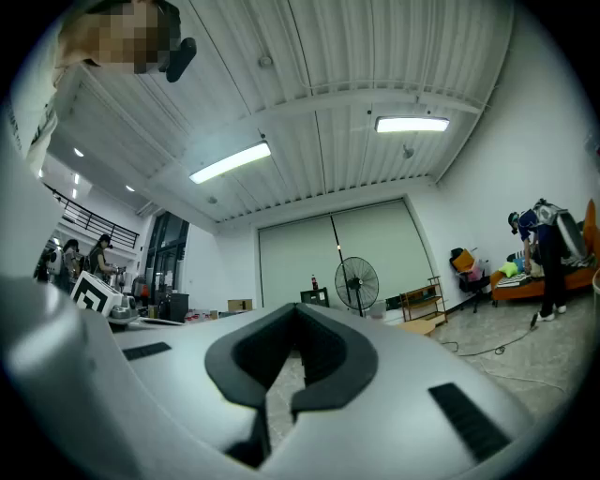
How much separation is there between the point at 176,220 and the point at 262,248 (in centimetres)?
450.3

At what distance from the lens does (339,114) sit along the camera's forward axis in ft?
4.64

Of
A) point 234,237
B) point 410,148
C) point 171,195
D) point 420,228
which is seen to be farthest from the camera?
point 234,237

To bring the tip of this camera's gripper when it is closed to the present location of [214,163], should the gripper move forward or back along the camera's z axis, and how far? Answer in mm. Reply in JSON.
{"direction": "forward", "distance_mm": 1364}

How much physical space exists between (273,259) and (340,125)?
107.18 inches

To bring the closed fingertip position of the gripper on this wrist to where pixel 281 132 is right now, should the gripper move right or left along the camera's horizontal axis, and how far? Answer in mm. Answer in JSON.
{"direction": "left", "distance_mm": 196}

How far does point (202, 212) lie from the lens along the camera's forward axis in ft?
9.64

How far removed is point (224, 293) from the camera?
9.277 ft

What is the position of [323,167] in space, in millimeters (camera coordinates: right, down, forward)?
(456, -1199, 2264)

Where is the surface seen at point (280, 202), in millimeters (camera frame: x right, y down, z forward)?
(-368, -763, 3088)

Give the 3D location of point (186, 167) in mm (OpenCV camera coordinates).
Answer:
(-1733, -1090, 1741)

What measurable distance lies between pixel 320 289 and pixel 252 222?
85.17 inches

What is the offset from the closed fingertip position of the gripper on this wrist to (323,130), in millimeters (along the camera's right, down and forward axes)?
(365, -1486, 1521)

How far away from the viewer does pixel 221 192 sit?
8.146 ft

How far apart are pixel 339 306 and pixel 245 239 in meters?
2.45

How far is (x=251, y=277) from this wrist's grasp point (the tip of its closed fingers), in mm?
2969

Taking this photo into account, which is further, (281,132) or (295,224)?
(295,224)

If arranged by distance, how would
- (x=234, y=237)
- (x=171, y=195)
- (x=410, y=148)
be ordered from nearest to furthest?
1. (x=410, y=148)
2. (x=171, y=195)
3. (x=234, y=237)

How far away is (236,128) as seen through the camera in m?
1.43

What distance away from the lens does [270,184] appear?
2.51 meters

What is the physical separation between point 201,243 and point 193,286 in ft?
3.90

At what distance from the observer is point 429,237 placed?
216.9cm

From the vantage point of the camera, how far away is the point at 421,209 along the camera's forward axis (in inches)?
93.46

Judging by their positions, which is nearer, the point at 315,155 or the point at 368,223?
the point at 315,155

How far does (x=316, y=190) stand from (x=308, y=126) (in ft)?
4.62

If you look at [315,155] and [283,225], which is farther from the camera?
[283,225]

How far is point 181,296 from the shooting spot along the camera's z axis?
2.45 m
